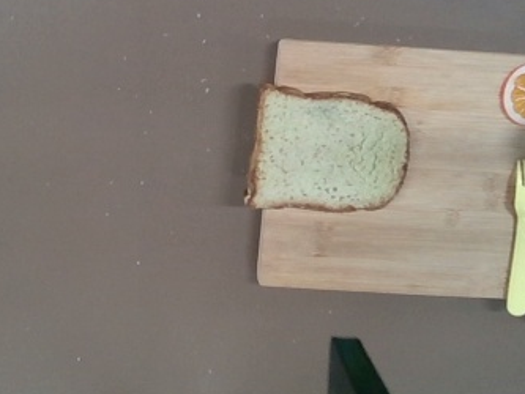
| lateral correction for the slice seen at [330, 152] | right |
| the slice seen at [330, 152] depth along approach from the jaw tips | 0.39 m |
